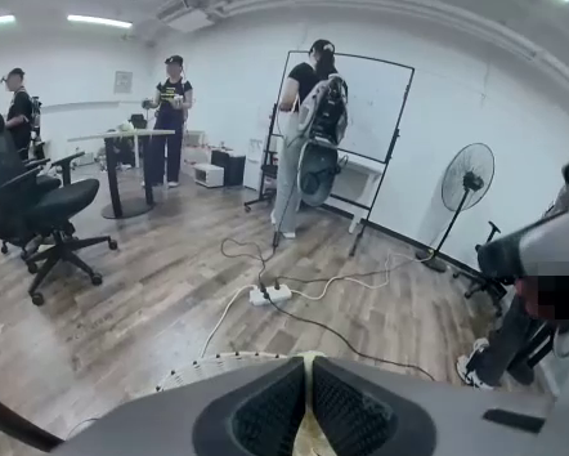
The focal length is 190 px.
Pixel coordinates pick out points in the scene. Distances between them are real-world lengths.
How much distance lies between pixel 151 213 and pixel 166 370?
1.572 meters

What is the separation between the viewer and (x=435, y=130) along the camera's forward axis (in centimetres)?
182.5

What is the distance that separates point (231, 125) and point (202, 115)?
2.607 ft

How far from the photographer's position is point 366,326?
907 millimetres

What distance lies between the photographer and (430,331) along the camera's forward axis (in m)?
0.911

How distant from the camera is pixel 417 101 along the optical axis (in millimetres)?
1847

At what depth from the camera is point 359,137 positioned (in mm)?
1622

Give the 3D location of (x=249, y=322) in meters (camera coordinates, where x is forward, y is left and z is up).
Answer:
(0.828, 0.172, -0.433)

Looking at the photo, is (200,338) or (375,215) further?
(375,215)

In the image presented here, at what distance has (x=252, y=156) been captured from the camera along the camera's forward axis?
2.842 meters

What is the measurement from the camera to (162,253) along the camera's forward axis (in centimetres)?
119.5

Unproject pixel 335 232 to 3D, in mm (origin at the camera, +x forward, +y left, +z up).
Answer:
(2048, -541, -40)

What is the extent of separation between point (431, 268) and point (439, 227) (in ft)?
2.074

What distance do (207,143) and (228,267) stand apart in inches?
121.17

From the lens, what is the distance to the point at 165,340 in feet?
2.160

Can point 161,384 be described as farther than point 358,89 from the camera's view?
No

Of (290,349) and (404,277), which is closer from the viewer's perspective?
(290,349)

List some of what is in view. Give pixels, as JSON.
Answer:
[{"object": "yellow cloth", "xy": [314, 447]}]
